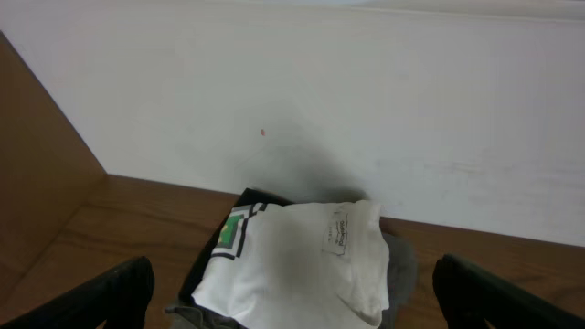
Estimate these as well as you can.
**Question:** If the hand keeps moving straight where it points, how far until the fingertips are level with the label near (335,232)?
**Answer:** 23.3 cm along the approach axis.

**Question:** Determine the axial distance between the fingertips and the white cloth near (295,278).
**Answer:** About 18.2 cm along the axis.

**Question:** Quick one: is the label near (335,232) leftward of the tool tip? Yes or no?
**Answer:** no

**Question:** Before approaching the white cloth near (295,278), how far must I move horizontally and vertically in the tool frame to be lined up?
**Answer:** You'd move 0.1 cm right and 20.0 cm down.

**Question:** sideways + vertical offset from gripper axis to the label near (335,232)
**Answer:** Shift 5.2 cm right and 17.3 cm down.

